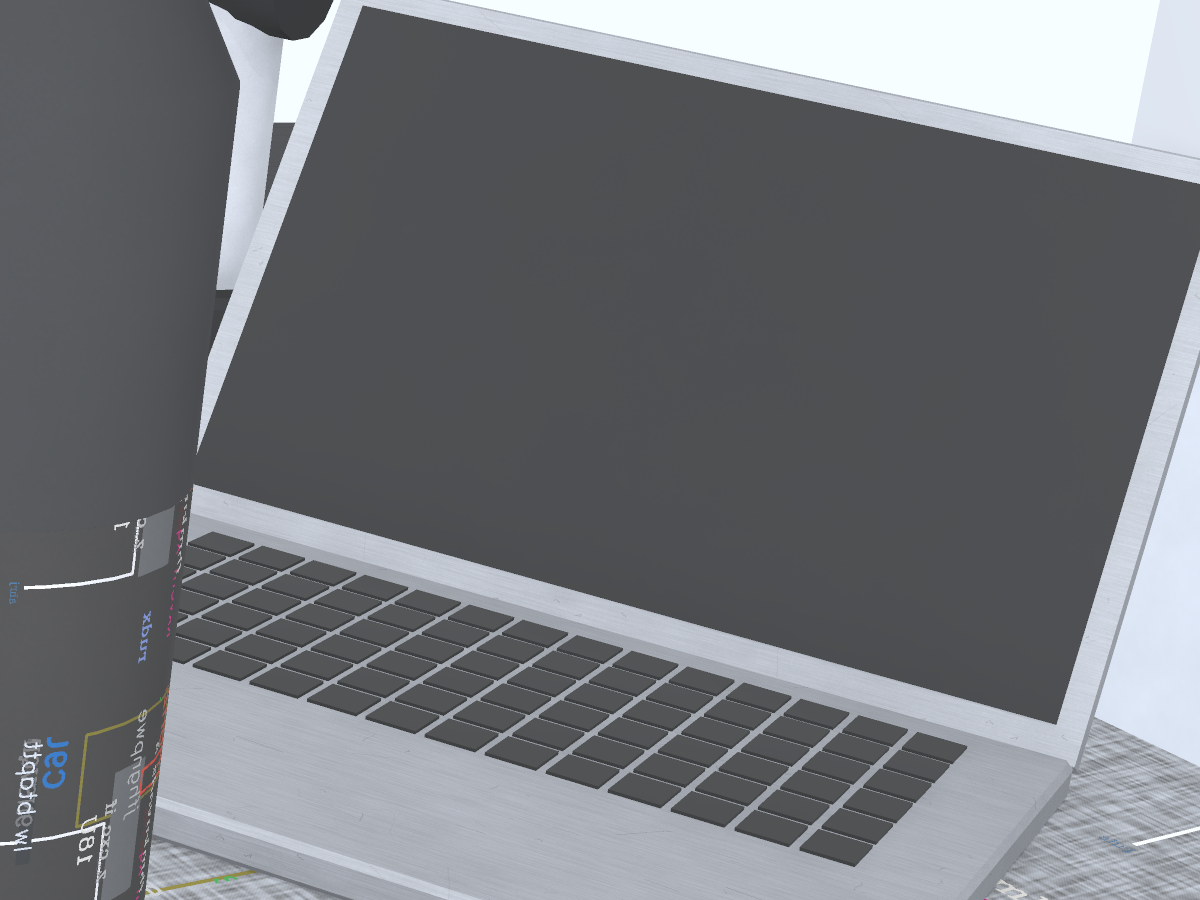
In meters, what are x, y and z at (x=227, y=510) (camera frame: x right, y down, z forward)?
(-0.125, 0.020, 1.019)

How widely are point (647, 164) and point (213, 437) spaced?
0.17 meters

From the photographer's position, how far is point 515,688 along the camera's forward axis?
90.5 cm

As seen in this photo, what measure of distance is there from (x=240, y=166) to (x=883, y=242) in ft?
1.10

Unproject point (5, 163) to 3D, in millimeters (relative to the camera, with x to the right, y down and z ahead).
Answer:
(-102, -49, 517)

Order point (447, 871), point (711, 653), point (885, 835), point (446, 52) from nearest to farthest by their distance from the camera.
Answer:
1. point (447, 871)
2. point (885, 835)
3. point (711, 653)
4. point (446, 52)

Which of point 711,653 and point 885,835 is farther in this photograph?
point 711,653

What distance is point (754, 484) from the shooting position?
97.2 cm

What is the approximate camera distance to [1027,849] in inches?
34.59

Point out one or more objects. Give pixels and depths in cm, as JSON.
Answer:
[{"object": "laptop", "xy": [665, 476], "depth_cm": 98.1}]

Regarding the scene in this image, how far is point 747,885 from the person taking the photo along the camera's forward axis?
794mm

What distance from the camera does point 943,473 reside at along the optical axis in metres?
0.96

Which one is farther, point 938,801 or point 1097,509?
point 1097,509

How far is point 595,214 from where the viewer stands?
1.01 m

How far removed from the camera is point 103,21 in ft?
1.72

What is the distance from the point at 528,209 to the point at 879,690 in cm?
20.8

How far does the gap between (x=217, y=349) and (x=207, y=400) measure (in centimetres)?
1.8

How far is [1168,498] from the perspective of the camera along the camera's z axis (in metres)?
2.85
